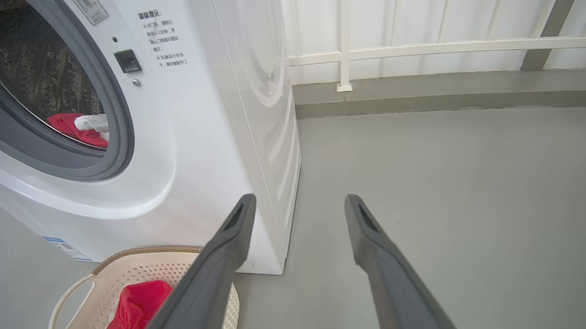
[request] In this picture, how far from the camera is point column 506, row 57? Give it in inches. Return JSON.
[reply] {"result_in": 43}
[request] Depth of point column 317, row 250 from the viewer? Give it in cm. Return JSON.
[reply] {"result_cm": 58}
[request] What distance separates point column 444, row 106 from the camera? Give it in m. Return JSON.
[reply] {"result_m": 1.01}
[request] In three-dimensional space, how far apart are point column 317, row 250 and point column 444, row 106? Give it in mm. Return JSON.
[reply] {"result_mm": 928}
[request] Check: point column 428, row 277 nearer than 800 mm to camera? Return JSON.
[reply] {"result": true}
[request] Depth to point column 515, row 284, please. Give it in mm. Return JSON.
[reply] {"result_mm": 454}
